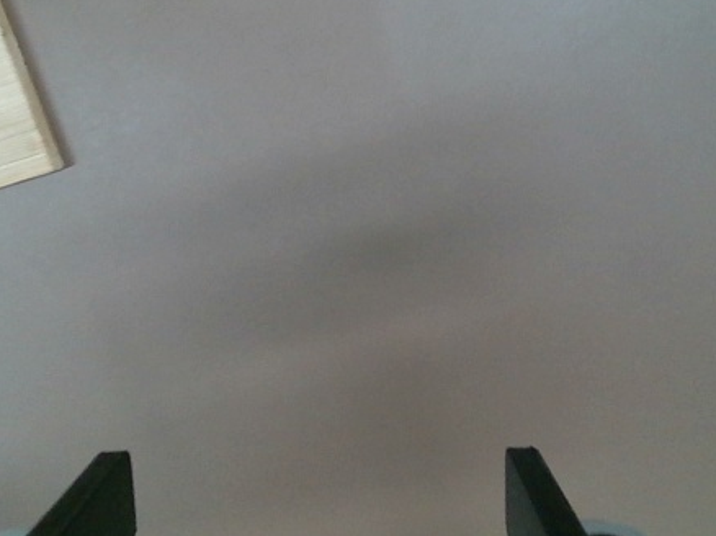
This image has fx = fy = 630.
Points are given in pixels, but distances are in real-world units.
Q: Please compute the straight-line distance between pixel (597, 195) and pixel (48, 241). Tell me briefly.
A: Estimated: 51.3 centimetres.
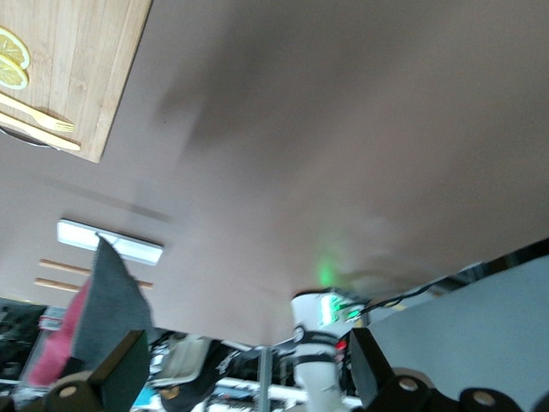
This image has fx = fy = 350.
Q: Please compute the straight-line distance between pixel (353, 399) and pixel (106, 394). Tell me briefly.
A: Estimated: 134.6 centimetres.
